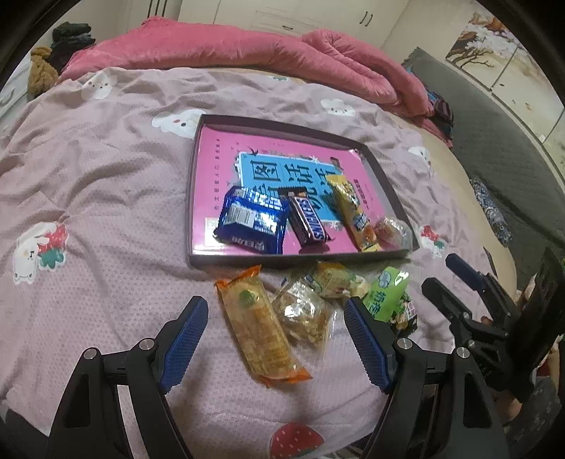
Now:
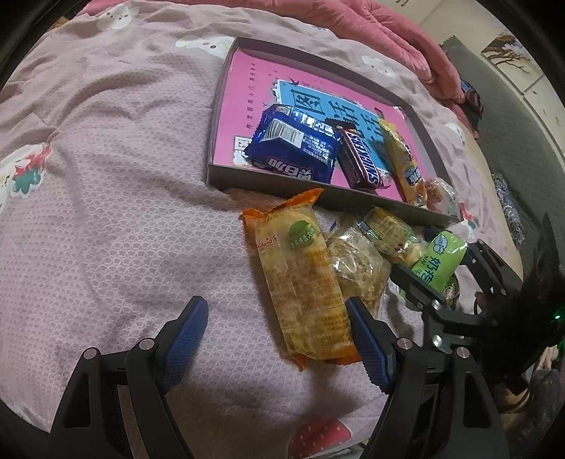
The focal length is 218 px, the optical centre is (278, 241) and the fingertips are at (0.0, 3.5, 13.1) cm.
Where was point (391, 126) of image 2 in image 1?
[340, 178]
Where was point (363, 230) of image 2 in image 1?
[308, 281]
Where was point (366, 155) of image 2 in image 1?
[312, 216]
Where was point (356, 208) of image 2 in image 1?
[305, 263]
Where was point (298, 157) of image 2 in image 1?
[252, 234]
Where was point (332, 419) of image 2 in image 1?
[301, 425]
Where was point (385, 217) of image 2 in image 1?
[324, 270]
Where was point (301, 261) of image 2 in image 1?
[249, 315]
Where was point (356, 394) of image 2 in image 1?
[316, 404]
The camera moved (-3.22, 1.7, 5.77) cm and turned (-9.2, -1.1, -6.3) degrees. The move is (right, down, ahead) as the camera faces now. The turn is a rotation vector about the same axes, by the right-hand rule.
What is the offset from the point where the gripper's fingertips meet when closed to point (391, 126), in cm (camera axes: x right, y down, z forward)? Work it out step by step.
Same point in image 1: (340, 178)
Lens distortion: too large to triangulate
Depth ≈ 20.1 cm
Right of the camera ≈ 13.1 cm
Down from the camera ≈ -13.3 cm
Offset = (right, down, depth) - fingertips = (13.1, -13.3, 20.1) - (0.0, 3.5, 13.1) = (13.1, -16.8, 7.0) cm
Would the fingertips close on that exact spot? no
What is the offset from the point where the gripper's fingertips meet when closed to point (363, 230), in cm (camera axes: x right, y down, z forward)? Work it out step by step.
Same point in image 1: (308, 281)
Lens distortion: too large to triangulate
Depth ≈ 15.0 cm
Right of the camera ≈ 6.2 cm
Down from the camera ≈ -0.8 cm
Offset = (right, down, depth) - fingertips = (6.2, -0.8, 15.0) - (0.0, 3.5, 13.1) = (6.2, -4.3, 1.9) cm
Would the fingertips close on that exact spot? no
